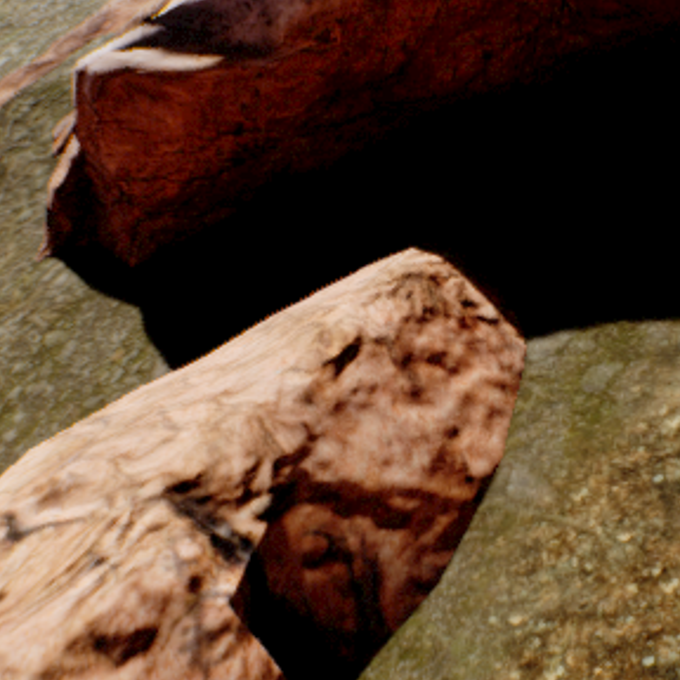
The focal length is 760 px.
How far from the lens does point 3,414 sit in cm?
2126

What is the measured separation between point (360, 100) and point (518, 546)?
1371 centimetres

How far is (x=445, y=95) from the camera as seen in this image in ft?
69.1

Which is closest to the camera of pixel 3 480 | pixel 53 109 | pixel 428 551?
pixel 428 551

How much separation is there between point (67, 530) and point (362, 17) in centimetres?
1318

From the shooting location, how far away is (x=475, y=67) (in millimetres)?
20467

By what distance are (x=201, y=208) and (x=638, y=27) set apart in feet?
44.4

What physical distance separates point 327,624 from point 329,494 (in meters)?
1.98

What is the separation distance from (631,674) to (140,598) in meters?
6.77

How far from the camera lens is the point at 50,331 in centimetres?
2308

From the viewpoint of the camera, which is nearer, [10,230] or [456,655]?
[456,655]

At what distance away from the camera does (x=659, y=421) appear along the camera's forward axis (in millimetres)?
12568

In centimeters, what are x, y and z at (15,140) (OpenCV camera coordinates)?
(-1292, -821, 3368)

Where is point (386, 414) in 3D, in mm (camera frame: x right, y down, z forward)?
(914, 1337, 13617)

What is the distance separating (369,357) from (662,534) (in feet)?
19.7

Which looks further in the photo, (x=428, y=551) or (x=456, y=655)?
(x=428, y=551)

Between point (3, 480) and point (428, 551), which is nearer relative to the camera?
point (428, 551)

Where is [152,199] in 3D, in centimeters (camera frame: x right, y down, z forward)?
(-507, -397, 2249)

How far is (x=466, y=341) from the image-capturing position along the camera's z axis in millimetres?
14856

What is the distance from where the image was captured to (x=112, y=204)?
78.3ft

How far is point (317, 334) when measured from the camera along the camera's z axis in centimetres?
1459

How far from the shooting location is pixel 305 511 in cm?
1244

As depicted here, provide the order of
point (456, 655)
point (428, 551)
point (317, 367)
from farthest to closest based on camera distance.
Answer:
point (317, 367)
point (428, 551)
point (456, 655)
